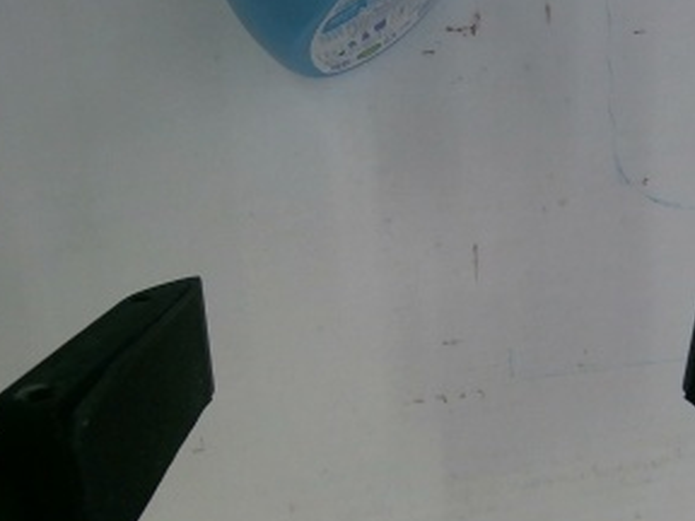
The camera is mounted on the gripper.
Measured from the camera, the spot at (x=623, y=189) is 22 cm away.
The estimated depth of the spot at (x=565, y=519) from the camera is 25 cm.
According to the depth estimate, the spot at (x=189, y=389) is 9 cm from the camera.
